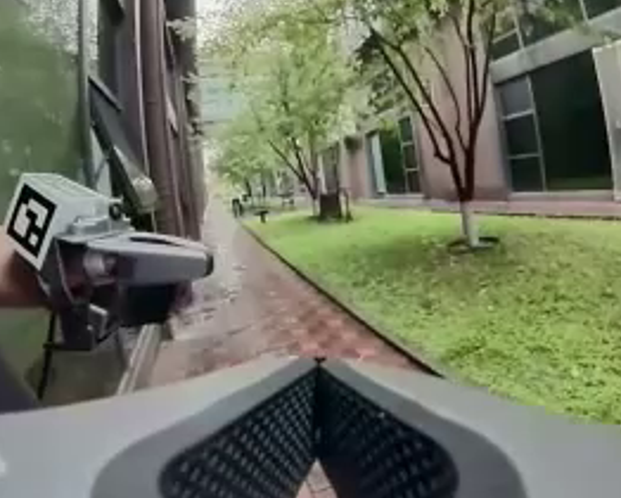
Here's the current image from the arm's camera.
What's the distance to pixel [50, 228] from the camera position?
about 266 millimeters
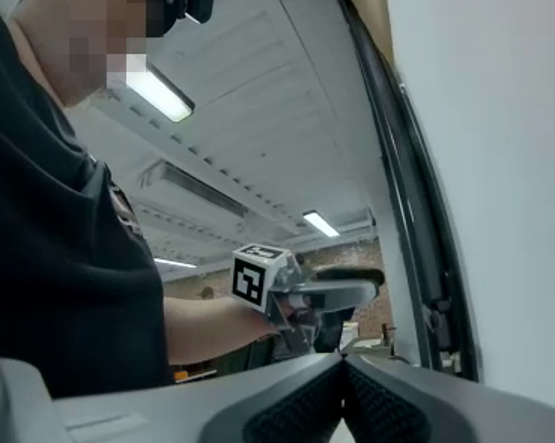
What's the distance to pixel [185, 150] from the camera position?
about 2408 millimeters
